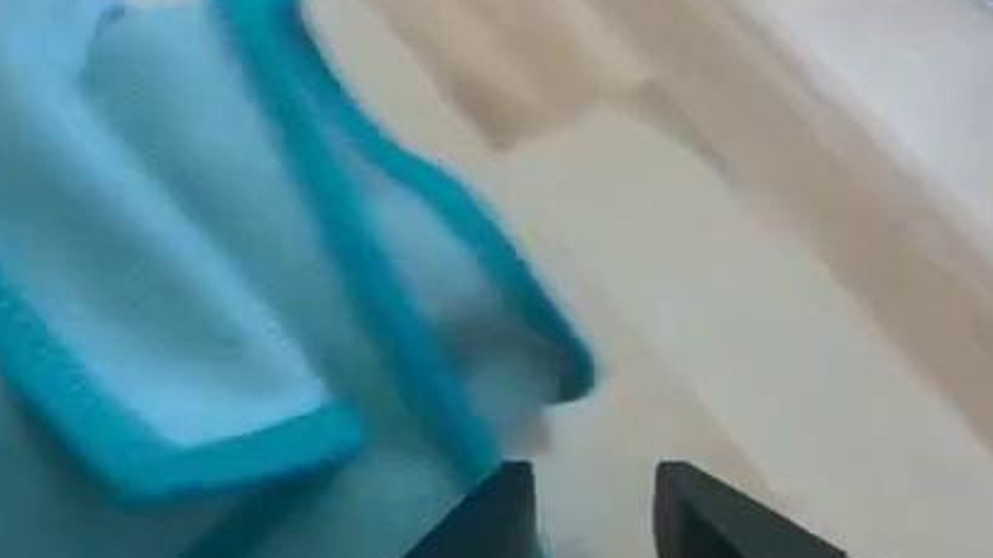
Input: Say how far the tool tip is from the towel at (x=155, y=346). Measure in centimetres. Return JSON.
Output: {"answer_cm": 6.1}
